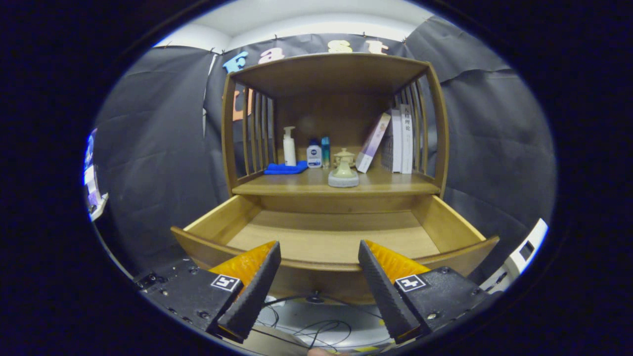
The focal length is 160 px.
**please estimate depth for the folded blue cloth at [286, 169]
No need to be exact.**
The camera is 55 centimeters from the folded blue cloth at [286, 169].

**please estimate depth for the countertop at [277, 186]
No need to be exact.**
The camera is 39 centimeters from the countertop at [277, 186].

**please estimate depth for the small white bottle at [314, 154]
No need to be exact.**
The camera is 63 centimeters from the small white bottle at [314, 154].

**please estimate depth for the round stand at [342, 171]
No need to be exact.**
The camera is 37 centimeters from the round stand at [342, 171].

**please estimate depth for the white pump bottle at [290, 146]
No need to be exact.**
The camera is 60 centimeters from the white pump bottle at [290, 146].

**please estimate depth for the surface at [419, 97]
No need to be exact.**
The camera is 33 centimeters from the surface at [419, 97].

